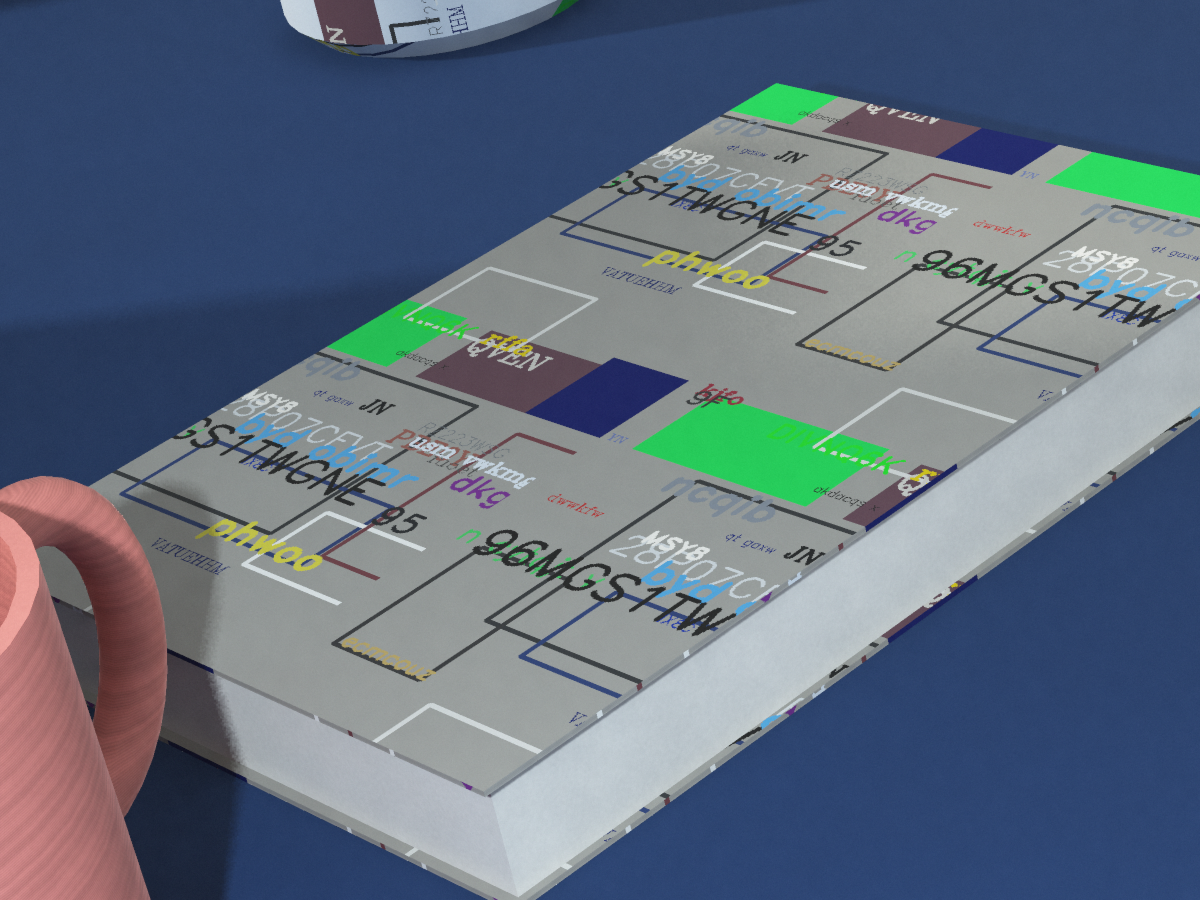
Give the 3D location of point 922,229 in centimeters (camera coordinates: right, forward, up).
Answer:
(5.7, 63.1, 3.9)

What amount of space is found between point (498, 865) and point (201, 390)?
0.635 ft

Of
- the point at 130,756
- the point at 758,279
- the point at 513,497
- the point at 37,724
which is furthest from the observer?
the point at 758,279

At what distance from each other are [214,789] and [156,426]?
0.430 ft

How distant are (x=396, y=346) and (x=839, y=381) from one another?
0.088 meters

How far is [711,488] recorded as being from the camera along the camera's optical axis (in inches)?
22.27

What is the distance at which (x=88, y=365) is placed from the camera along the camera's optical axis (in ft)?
2.313

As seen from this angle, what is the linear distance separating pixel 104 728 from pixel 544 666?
0.214 feet

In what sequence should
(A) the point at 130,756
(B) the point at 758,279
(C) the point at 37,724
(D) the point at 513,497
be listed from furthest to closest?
(B) the point at 758,279, (D) the point at 513,497, (A) the point at 130,756, (C) the point at 37,724

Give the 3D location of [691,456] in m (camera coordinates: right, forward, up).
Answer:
(0.015, 0.576, -0.001)

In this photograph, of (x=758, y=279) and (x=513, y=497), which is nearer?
(x=513, y=497)

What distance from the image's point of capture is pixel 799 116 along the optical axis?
68.5cm

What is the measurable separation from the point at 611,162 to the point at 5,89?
0.182 metres

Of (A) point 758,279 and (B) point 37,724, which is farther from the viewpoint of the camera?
(A) point 758,279

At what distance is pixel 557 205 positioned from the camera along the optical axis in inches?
28.54

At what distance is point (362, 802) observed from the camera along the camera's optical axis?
53.8 cm

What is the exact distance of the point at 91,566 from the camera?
0.520 meters

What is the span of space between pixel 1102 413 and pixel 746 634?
0.082 m

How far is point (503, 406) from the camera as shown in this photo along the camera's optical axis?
1.985 feet

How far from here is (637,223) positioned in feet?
2.158

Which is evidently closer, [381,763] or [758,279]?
[381,763]

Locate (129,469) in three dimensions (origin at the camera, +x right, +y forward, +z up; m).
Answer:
(-0.080, 0.614, -0.003)

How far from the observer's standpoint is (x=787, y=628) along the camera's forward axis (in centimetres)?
54.1
